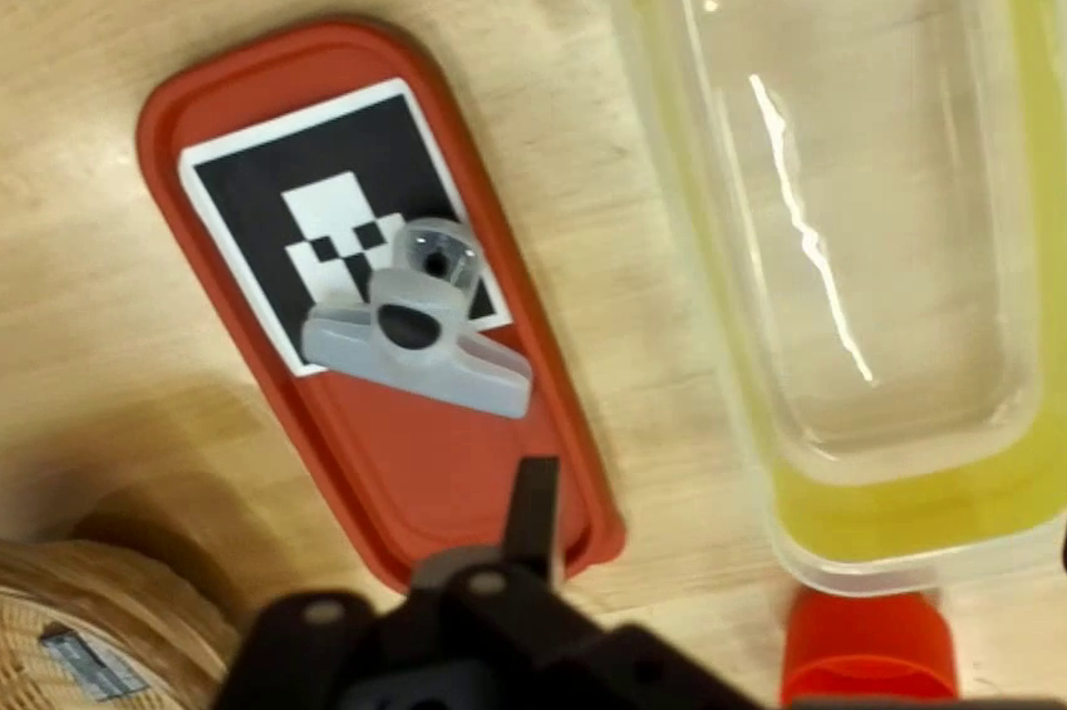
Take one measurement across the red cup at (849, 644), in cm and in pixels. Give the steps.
Real span: about 6.8 cm
Endpoints: (784, 646), (952, 641)
Span in pixels = sqrt((952 - 784)^2 + (646 - 641)^2) = 168 px
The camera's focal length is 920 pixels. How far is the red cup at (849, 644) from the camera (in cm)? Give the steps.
Depth = focal length * real span / span in pixels = 920 * 6.8 / 168 = 37.2 cm
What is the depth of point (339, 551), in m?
0.420
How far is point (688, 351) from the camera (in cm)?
35.5
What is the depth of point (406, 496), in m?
0.399
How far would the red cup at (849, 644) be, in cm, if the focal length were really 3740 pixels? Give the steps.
Depth = focal length * real span / span in pixels = 3740 * 6.8 / 168 = 151.4 cm
